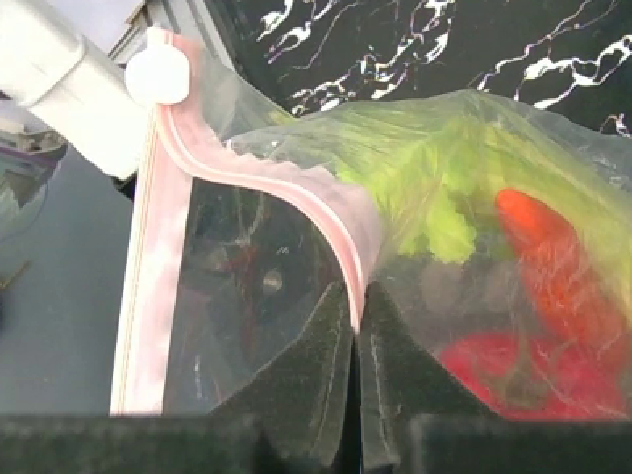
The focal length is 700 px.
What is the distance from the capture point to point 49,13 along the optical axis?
406mm

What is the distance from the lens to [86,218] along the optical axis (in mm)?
780

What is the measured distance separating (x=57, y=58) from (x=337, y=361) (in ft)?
1.218

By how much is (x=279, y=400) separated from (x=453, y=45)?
0.479 metres

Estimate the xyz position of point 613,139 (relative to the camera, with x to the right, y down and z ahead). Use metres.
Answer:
(0.189, -0.062, 0.428)

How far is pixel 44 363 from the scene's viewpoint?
768 mm

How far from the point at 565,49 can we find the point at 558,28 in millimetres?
17

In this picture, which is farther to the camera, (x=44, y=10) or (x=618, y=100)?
(x=618, y=100)

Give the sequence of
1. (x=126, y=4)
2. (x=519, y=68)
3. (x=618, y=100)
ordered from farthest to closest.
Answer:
(x=126, y=4) → (x=519, y=68) → (x=618, y=100)

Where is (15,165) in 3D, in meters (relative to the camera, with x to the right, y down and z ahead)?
(-0.349, -0.085, 0.837)

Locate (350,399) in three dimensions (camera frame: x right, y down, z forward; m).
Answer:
(0.005, 0.020, 0.090)

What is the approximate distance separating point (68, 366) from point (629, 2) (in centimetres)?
61.9

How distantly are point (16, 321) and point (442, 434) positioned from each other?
2.832 feet

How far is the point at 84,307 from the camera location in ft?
2.452

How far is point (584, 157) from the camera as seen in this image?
1.415 feet

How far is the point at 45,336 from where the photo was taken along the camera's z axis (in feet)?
2.561

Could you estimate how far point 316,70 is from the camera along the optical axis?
0.607 meters

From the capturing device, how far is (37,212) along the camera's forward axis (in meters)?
0.847

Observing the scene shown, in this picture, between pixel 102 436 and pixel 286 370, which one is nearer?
pixel 102 436

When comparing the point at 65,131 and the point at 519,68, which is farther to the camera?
the point at 519,68

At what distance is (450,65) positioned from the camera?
519 mm

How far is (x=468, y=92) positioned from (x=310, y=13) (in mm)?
206

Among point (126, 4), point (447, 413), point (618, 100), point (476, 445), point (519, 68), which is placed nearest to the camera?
point (476, 445)
